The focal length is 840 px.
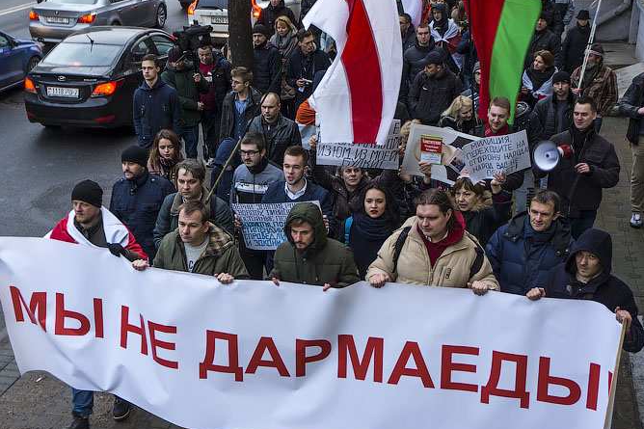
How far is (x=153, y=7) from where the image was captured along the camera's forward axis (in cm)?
2118

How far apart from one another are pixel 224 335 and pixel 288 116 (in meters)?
6.61

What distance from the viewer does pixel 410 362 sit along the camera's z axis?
4.97 meters

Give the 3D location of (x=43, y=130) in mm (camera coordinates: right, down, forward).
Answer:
(-4541, -1366, 13971)

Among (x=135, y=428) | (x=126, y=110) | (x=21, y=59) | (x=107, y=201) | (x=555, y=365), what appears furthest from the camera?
(x=21, y=59)

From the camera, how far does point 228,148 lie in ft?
26.5

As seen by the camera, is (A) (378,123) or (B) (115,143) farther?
(B) (115,143)

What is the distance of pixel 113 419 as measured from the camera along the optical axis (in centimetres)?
611

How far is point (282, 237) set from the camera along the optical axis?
20.7 feet

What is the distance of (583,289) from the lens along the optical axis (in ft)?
15.8

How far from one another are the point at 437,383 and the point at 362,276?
4.94 ft

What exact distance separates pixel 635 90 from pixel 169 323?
568 cm

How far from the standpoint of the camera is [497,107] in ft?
23.5

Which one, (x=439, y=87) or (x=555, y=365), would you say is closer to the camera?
(x=555, y=365)

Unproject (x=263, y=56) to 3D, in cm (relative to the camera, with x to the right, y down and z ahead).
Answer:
(-81, -219, 1181)

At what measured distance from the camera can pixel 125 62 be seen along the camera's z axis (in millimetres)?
13228

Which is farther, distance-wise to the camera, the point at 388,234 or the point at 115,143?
the point at 115,143

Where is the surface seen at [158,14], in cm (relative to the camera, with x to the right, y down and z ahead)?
(-413, -504, 2163)

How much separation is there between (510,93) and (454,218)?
92.1 inches

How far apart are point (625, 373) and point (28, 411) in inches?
176

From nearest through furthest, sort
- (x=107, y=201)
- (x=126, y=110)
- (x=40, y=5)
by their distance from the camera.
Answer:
1. (x=107, y=201)
2. (x=126, y=110)
3. (x=40, y=5)

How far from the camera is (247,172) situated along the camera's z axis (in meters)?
6.73

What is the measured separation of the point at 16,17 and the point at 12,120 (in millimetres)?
10749
